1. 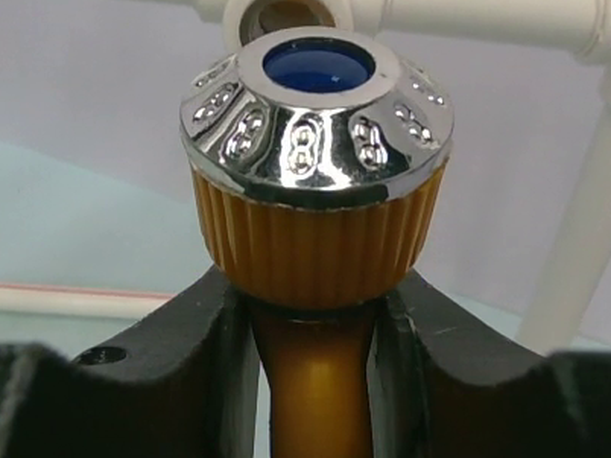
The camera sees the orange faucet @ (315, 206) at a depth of 3.3 in.
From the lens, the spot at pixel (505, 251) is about 23.0 in away.
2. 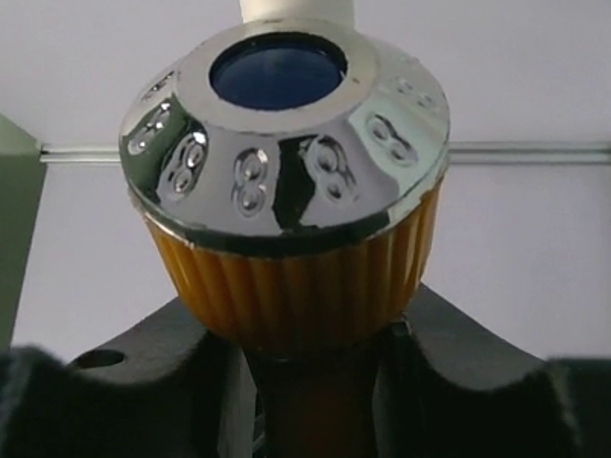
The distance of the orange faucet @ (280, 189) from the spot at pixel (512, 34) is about 26.1 in.
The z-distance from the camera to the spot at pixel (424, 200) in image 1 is 3.6 in.
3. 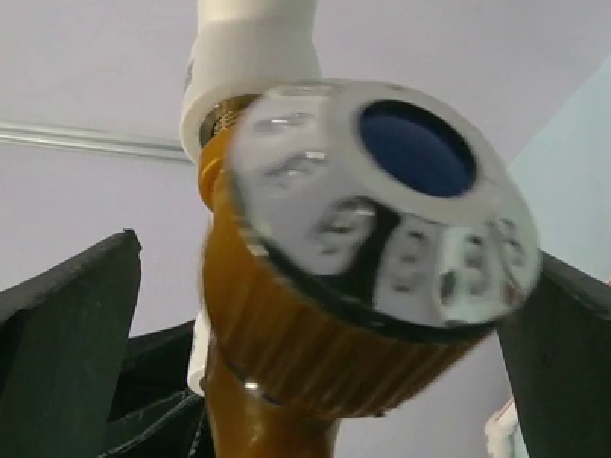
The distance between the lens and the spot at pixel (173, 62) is 30.8 in.
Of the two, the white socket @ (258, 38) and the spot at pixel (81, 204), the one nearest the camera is the white socket @ (258, 38).
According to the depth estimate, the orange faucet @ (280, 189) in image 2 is 2.6 in from the camera.
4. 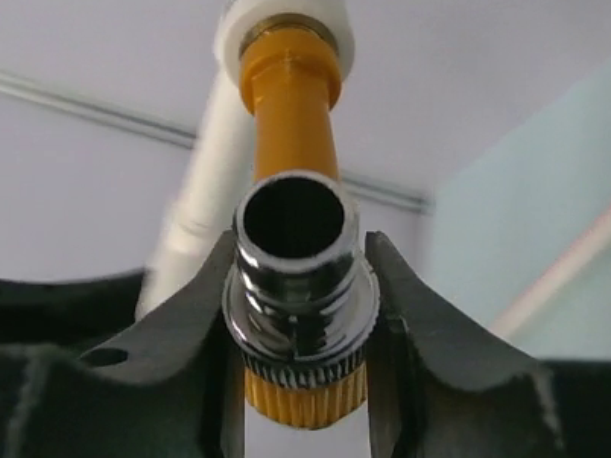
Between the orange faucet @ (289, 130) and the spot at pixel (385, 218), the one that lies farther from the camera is the spot at pixel (385, 218).
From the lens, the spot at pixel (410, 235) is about 41.1 in away.
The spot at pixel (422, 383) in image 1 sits 2.4 in from the camera.
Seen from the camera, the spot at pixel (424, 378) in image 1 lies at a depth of 2.6 in.
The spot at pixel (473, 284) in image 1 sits 24.4 in from the camera.
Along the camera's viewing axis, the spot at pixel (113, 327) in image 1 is 22.2 in out.
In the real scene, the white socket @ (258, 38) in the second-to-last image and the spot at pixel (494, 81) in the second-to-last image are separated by 26.3 in, point to point.
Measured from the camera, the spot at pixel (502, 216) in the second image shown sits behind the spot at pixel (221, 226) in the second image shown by 33.7 in.
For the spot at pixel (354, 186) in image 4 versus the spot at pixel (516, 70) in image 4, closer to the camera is the spot at pixel (516, 70) in image 4.
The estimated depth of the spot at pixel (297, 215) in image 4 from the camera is 3.6 in.
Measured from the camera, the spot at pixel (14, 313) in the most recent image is 13.4 in away.
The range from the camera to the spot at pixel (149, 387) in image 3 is 13.1 in.
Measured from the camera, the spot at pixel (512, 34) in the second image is 25.5 in away.
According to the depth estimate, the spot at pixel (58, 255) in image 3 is 37.5 in from the camera.
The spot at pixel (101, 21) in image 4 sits 29.0 in from the camera.
